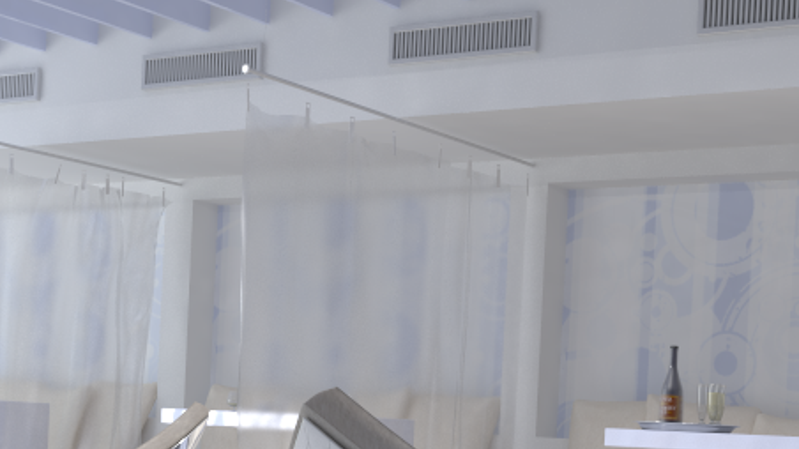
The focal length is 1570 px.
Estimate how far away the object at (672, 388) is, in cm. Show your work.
Opposite edges: (672, 345), (670, 422)
Physical span: about 28.9 cm
Span in the image = sqrt((672 - 670)^2 + (422 - 345)^2) = 77 px
Distance from the camera = focal length * physical span / span in the image = 1570 * 28.9 / 77 = 589.3 cm
